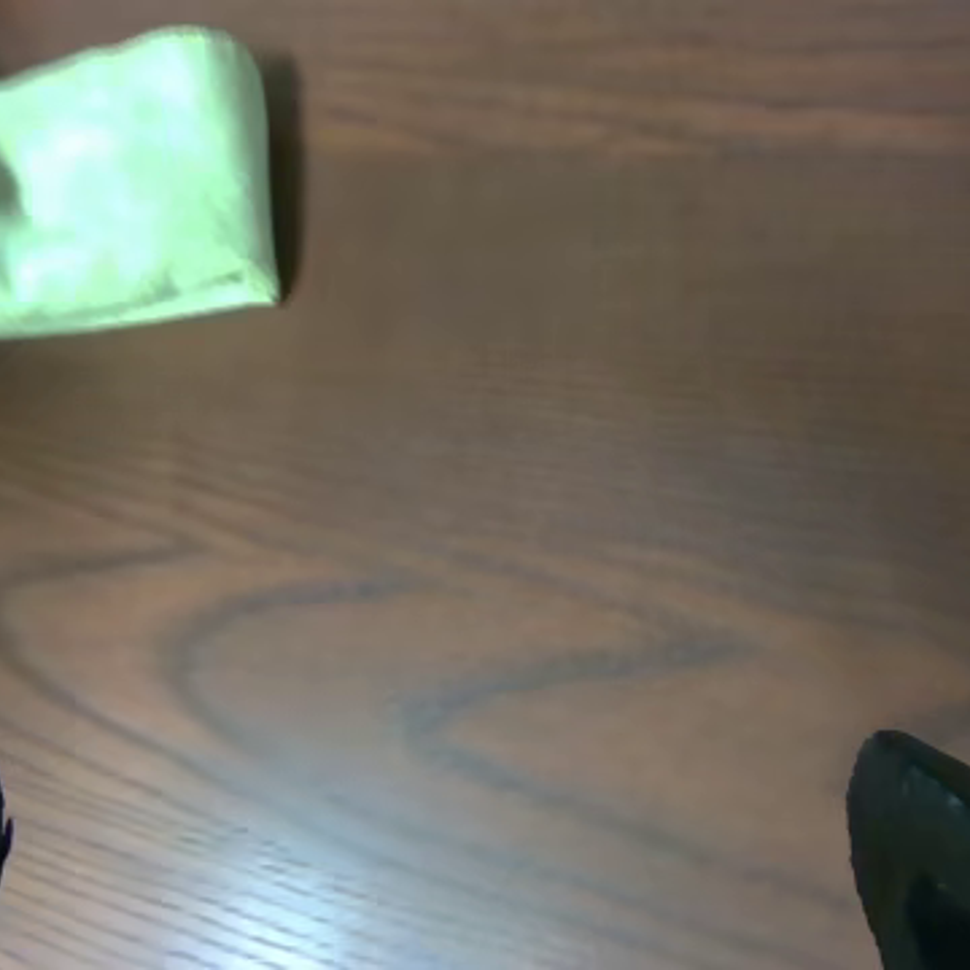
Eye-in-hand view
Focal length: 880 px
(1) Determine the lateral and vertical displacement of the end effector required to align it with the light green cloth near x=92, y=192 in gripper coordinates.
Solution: left: 13.1 centimeters, up: 3.1 centimeters
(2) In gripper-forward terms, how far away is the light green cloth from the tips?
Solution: 29.5 centimeters
